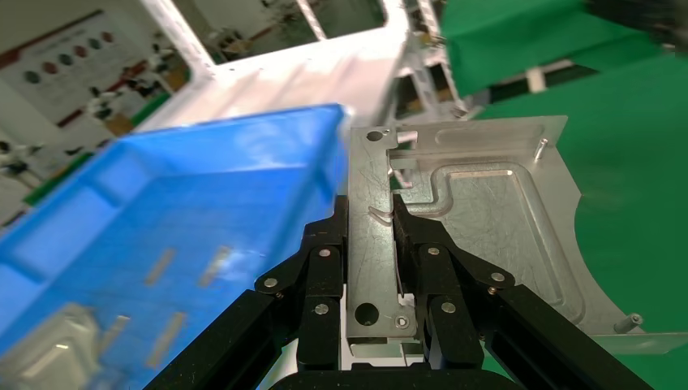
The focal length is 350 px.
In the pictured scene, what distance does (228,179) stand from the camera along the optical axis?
0.46 m

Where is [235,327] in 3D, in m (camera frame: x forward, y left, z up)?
(0.089, 0.028, -0.032)

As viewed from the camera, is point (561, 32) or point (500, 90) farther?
point (500, 90)

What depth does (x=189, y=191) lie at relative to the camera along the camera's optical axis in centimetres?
46.3

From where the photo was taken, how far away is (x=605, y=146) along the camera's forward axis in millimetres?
572

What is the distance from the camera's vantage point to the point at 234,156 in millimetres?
447

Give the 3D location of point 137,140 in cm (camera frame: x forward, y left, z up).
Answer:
(47.6, 28.1, 7.9)

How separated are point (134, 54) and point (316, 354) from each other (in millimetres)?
5569

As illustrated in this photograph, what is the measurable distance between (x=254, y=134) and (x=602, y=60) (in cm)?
131.4

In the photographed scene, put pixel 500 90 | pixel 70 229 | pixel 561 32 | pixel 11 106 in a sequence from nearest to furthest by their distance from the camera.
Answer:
pixel 70 229 < pixel 561 32 < pixel 500 90 < pixel 11 106

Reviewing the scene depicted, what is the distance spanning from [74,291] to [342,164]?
325 mm

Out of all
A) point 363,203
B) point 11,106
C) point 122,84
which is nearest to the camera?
point 363,203

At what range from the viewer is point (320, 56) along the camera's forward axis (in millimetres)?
665

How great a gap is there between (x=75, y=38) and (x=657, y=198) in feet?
17.43

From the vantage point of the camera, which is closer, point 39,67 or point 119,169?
point 119,169

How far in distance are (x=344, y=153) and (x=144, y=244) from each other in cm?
25.7

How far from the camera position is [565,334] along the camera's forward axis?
8.5 centimetres

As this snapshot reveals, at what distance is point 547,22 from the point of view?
1161mm

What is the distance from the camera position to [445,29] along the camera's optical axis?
1296 mm

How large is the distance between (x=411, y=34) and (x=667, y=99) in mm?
440

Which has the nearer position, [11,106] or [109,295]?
[109,295]

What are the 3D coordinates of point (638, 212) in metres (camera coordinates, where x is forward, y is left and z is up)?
(0.468, -0.394, -0.017)

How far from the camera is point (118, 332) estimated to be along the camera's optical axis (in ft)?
1.04
